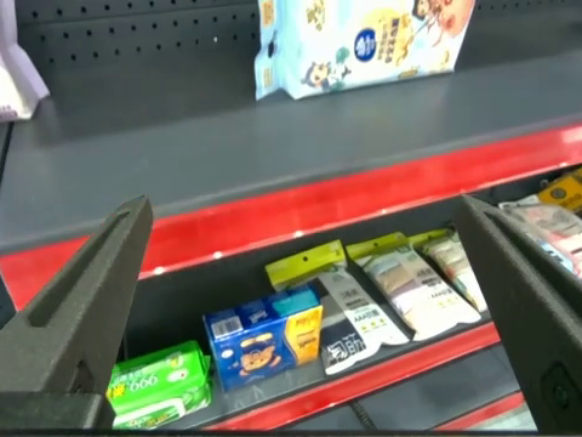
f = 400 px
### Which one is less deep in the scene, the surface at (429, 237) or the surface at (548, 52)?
the surface at (548, 52)

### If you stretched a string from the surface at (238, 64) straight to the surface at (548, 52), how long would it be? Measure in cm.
~41.2cm

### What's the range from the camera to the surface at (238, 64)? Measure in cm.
~49.3cm

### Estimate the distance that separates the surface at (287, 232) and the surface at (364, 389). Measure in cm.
~44.3cm

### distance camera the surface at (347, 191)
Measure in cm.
~32.8cm

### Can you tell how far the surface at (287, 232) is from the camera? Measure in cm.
~32.4cm

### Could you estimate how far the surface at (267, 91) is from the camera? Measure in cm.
~42.2cm

